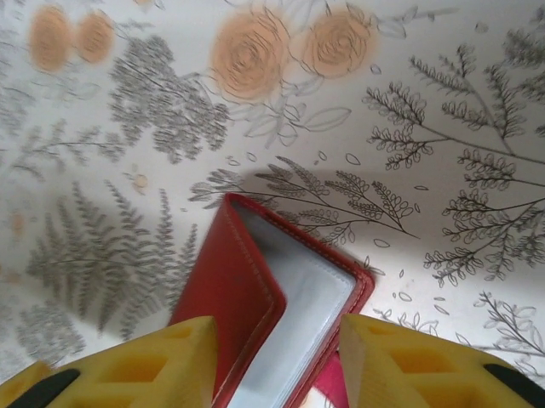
Prompt: what's the forward distance to the wallet at x=277, y=289 from the fingertips along the tool axis
Response: 0.6 centimetres

Prompt: how do i move the hand so it points straight at the wallet at x=277, y=289, left/right and up/down
Response: left 0.1 centimetres / up 1.0 centimetres

